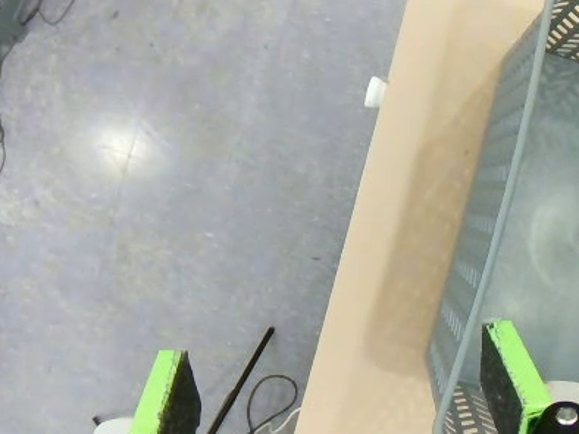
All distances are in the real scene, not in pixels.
Query: Distance, the point at column 394, row 71 to the point at column 22, row 368? Reply in plain English.
Result: About 1.47 m.
Query: Distance, the point at column 388, row 131 to the point at column 353, row 127? Reply in plain English.
Result: About 0.89 m.
Query: Distance, the point at column 165, row 274 to the point at column 498, row 141? Reply in plain English.
Result: About 1.14 m.
Query: Compare the depth of the point at column 388, row 131 and the point at column 30, row 225; which is closer to the camera? Reply in plain English.
Result: The point at column 388, row 131 is closer to the camera.
